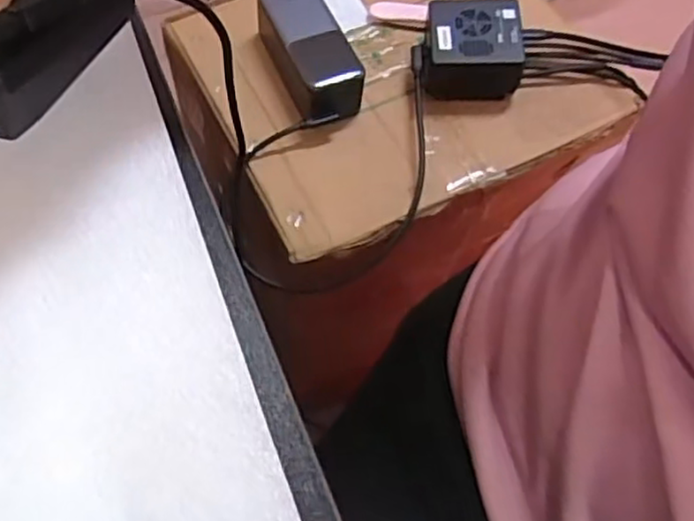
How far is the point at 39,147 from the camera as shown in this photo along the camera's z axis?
0.242 m

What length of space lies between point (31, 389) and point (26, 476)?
2.5cm

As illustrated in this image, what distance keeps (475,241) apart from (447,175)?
0.102 metres

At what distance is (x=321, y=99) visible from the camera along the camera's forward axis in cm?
57.0

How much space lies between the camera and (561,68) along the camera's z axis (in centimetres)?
62.6

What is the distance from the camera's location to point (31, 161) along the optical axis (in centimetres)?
24.1

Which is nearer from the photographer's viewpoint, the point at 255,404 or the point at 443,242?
the point at 255,404

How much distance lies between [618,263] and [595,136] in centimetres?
33.4

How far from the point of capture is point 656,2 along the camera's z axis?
1.350 m

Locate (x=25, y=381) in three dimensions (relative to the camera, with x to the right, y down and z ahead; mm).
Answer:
(-100, 37, 209)

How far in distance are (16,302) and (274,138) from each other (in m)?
0.378

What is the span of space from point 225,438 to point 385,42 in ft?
1.690

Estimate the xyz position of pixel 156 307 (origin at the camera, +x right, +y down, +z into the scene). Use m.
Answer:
(-0.063, 0.015, 0.223)

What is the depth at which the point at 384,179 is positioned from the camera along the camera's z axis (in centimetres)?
58.8

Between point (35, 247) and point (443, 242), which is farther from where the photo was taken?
point (443, 242)

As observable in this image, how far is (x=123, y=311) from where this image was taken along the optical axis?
0.728 ft

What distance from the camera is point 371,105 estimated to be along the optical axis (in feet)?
2.034

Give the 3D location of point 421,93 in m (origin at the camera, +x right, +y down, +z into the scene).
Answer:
(0.063, -0.150, 0.615)

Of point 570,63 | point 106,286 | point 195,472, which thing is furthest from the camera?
point 570,63

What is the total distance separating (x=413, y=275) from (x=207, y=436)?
486mm

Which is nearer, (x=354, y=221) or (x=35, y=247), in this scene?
(x=35, y=247)

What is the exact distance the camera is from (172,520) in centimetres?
19.7

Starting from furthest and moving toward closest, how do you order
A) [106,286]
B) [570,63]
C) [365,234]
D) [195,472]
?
[570,63] → [365,234] → [106,286] → [195,472]
